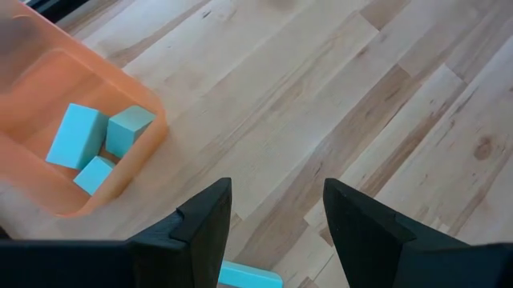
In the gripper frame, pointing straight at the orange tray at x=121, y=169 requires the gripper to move down.
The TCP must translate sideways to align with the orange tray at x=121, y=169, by 5.2in left.
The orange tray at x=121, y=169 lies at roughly 9.1in from the camera.
